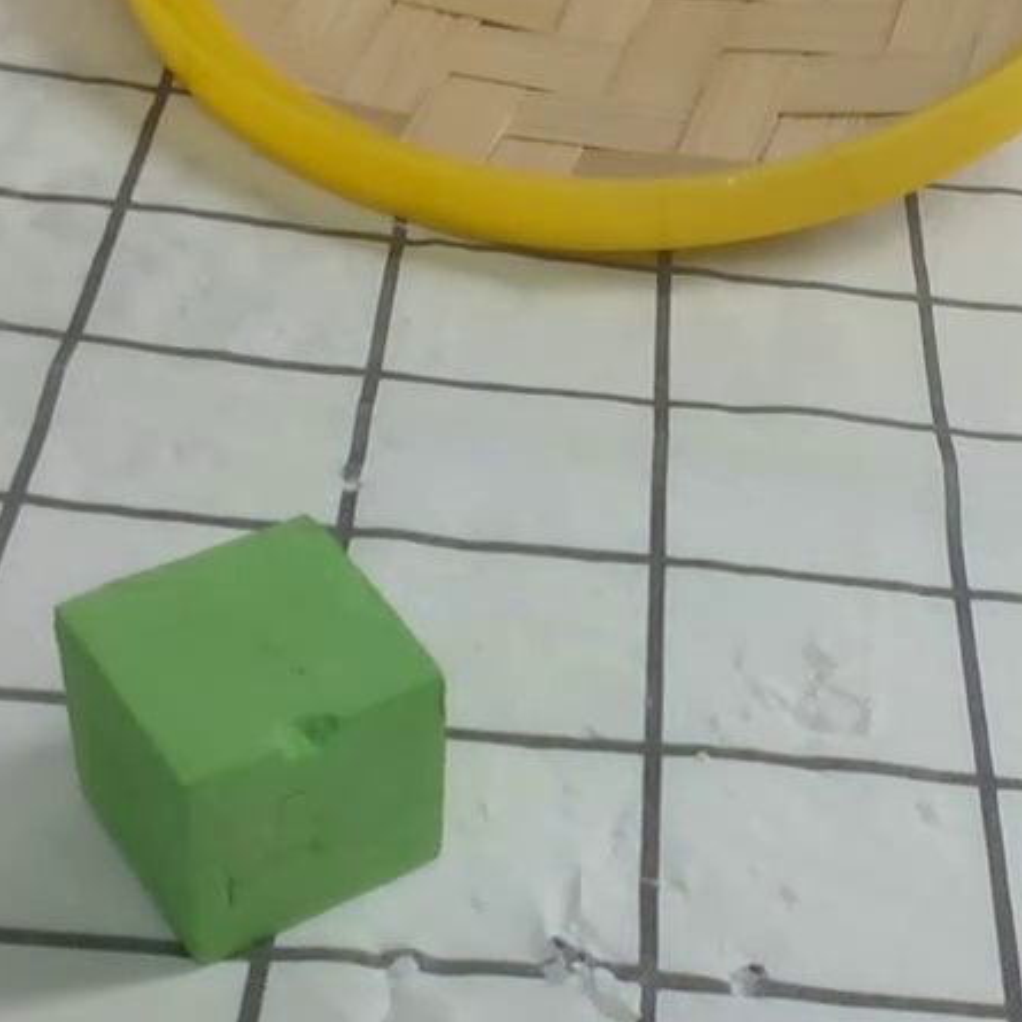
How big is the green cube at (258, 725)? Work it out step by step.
Actual size ≈ 4.7 cm
Endpoints: (180, 559), (343, 903)
Size in the image = √((343 − 180)² + (903 − 559)²) = 381 px
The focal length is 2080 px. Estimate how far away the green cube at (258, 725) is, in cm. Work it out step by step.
Depth = focal length × actual size ÷ size in the image = 2080 × 4.7 ÷ 381 = 25.7 cm
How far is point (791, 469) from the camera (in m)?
0.339
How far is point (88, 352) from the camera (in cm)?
33.8
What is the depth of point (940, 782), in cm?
29.3
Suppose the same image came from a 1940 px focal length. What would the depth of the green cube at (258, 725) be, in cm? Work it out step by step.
Depth = focal length × actual size ÷ size in the image = 1940 × 4.7 ÷ 381 = 23.9 cm
